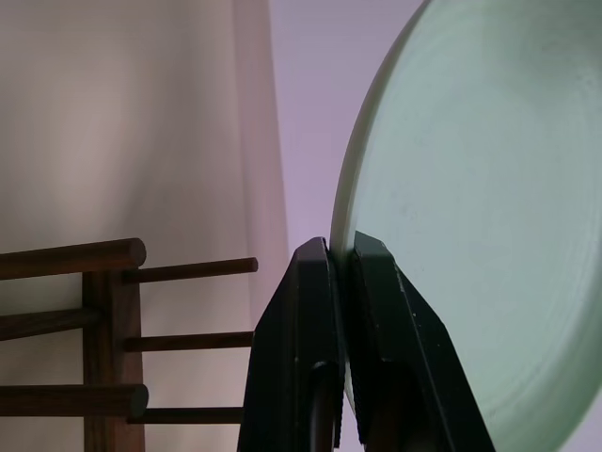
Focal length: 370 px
How much distance lies between the surface at (516, 18) and the surface at (343, 217), point to point? Measure in mm. A rough figure will do. Leave out the unit.

102

How much distance lies between the surface at (430, 136) and the surface at (337, 298), point to point? Measure in mm. A rough figure will do. Leave out the unit.

71

How much distance lies between the surface at (350, 167) and the surface at (431, 346), point to point? Measure in mm. A rough figure will do. Leave out the unit.

39

Range to the surface at (430, 136)? Measure in mm. A rough figure will do. Leave out the unit.

118

What is the distance between the camera and the surface at (384, 196)? Measure in mm. A rough figure will do. Leave out the unit.

110

Camera-to-surface at (350, 167) range? Measure in mm. A rough figure will do. Leave out the unit.

79

does the surface at (431, 346) exceed 130 mm in distance from the camera
(yes/no)

no

Give me the range from the camera to the surface at (337, 298). Measure in mm. A rough figure will do. Leave out the unit.

75

